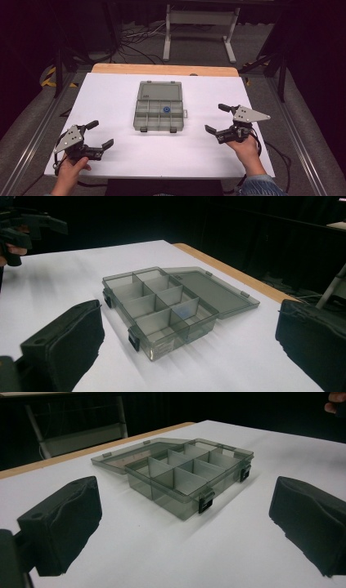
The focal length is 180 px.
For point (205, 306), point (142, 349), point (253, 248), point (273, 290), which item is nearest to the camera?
point (142, 349)

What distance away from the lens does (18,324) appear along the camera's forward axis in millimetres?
283

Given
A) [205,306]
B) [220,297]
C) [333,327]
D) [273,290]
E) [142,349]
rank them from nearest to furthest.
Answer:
[333,327]
[142,349]
[205,306]
[220,297]
[273,290]

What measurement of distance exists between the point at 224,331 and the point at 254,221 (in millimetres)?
1367

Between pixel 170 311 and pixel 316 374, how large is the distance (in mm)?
229

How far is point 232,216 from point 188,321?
138.9cm

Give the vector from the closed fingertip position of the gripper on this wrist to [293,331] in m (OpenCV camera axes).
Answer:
(0.043, 0.009, -0.037)

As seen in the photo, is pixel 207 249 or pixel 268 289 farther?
pixel 207 249

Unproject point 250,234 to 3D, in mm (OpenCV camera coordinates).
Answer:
(633, -490, 1445)

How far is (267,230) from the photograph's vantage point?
1.439 metres

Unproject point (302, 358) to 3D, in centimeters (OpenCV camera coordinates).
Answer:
(5.3, 2.6, 7.2)

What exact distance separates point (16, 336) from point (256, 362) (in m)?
0.363

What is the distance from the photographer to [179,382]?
228 millimetres

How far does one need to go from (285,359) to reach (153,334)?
0.212 metres

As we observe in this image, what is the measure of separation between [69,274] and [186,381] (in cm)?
36.9

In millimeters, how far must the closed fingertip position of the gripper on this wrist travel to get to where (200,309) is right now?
218

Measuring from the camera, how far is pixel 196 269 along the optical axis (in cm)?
49.7

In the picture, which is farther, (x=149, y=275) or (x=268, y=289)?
(x=268, y=289)

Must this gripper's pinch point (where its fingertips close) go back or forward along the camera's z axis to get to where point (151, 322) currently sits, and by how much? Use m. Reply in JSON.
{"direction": "forward", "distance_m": 0.163}

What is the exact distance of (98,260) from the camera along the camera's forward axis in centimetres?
51.0

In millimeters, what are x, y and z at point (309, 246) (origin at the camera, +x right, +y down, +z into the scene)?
(1243, -433, 1597)

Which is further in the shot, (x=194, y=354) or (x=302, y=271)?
(x=302, y=271)

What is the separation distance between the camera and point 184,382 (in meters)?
0.228

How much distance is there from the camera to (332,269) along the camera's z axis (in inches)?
60.89

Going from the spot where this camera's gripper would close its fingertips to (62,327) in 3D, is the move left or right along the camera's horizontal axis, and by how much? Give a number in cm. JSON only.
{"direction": "left", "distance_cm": 4.8}

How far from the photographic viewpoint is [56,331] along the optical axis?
0.060 m

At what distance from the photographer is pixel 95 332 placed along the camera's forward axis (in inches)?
3.14
